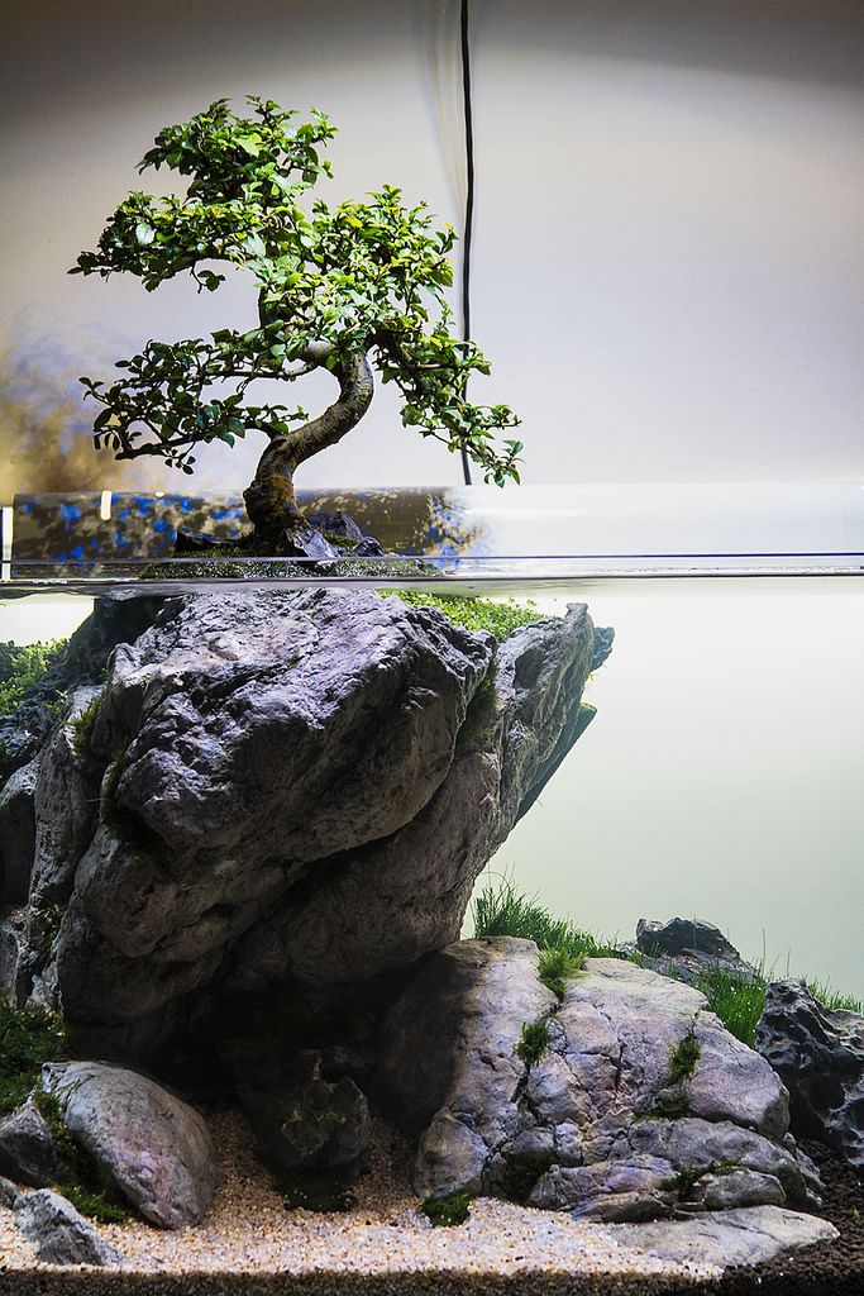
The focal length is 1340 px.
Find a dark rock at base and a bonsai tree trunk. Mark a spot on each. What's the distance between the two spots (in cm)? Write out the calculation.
Dark rock at base: at (582, 1089), depth ~ 65.7 cm
Bonsai tree trunk: at (306, 443), depth ~ 91.5 cm
Difference across the image ~ 39.1 cm
Depth difference = 91.5 - 65.7 = 25.8 cm
Distance = sqrt(difference across the image**2 + depth difference**2) = sqrt(39.1**2 + 25.8**2) = 46.8 cm
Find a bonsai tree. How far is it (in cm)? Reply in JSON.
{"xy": [304, 310], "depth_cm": 87.8}
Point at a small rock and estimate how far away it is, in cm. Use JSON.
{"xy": [726, 1237], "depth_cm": 63.7}
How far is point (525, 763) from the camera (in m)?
0.70
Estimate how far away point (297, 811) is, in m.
0.67
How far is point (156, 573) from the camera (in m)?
0.73
